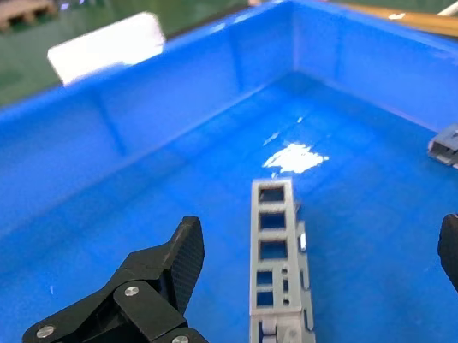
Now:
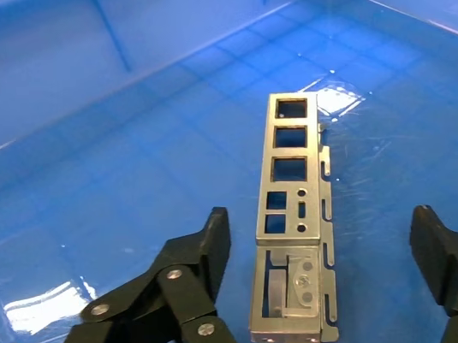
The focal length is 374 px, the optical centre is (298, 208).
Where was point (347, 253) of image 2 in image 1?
[324, 316]
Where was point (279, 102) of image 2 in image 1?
[261, 189]
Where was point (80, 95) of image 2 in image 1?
[79, 179]
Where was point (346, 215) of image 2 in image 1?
[321, 284]
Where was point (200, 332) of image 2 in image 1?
on the gripper
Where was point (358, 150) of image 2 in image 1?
[328, 225]
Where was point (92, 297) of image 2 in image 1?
out of view
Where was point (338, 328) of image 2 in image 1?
out of view
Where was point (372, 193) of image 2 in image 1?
[342, 263]
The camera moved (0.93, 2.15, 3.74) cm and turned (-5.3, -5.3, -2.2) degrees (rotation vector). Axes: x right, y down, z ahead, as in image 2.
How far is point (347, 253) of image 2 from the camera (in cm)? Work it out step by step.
Same point in image 1: (324, 316)
Lens distortion: small
Corrected for the turn = (324, 316) rotated by (5.3, 5.3, 2.2) degrees = (355, 282)
Parallax in y = 282 - 253 = 29 px
Pixels from centre = 282 - 208 = 74 px
Depth = (focal length * move down - pixels from centre * move ahead) / parallax = (374 * 2.15 - 74 * 3.74) / 29 = (804.1 - 276.76) / 29 = 527.34 / 29 = 18.2 cm
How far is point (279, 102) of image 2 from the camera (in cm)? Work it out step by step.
Same point in image 1: (261, 189)
Lens distortion: small
Corrected for the turn = (261, 189) rotated by (5.3, 5.3, 2.2) degrees = (297, 153)
Parallax in y = 153 - 102 = 51 px
Pixels from centre = 153 - 208 = -55 px
Depth = (focal length * move down - pixels from centre * move ahead) / parallax = (374 * 2.15 - (-55) * 3.74) / 51 = (804.1 - (-205.7)) / 51 = 1009.8 / 51 = 19.8 cm
